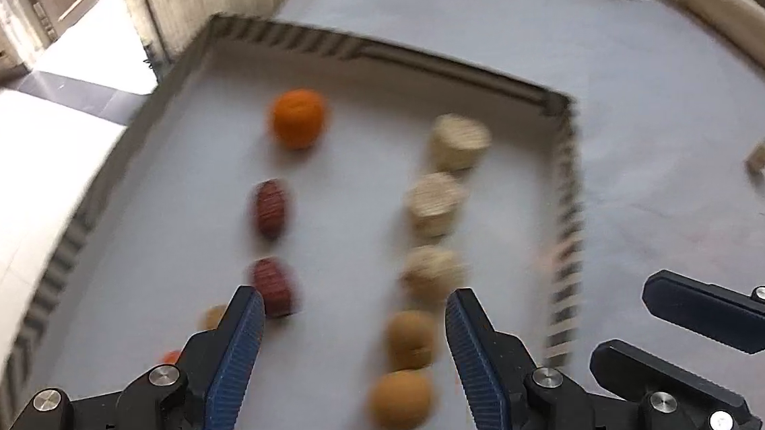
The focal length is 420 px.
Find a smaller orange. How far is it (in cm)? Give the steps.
Pixel: (300, 110)
Edges: (298, 89), (298, 149)
Size in pixels = 149 − 89 = 60 px
Actual size ≈ 3.1 cm
Distance from the camera = focal length × actual size / size in pixels = 420 × 3.1 / 60 = 21.7 cm
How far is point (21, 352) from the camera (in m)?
0.134
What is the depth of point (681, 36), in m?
0.319
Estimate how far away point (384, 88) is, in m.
0.242
